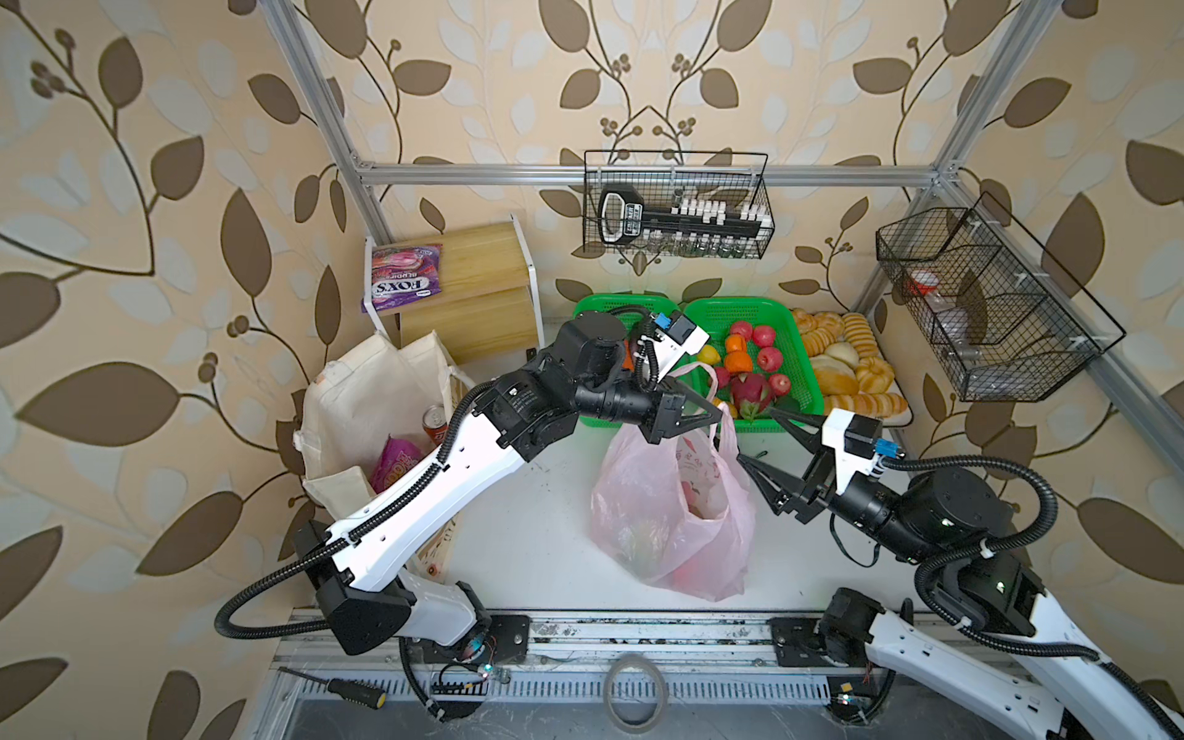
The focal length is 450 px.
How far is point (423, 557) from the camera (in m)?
0.769
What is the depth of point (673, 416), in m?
0.499
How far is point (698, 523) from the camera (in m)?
0.643
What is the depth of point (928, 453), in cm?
99.4
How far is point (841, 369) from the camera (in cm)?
104.7
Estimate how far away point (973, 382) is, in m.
0.659
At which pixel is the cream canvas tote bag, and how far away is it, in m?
(374, 396), 0.816 m
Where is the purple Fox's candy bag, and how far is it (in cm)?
(401, 274), 81.4 cm
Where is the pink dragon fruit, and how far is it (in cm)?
(750, 393), 96.4 cm
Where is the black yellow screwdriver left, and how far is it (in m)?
(351, 692), 0.691 m
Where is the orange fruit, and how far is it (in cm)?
(736, 345), 111.4 cm
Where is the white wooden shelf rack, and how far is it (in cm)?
(487, 306), 103.8 cm
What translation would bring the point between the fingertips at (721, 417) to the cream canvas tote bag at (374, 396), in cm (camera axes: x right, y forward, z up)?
-56.2, 25.3, 0.9
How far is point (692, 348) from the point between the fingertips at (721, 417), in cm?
10.4
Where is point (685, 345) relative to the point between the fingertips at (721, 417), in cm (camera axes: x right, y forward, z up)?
-5.3, -4.6, 8.7
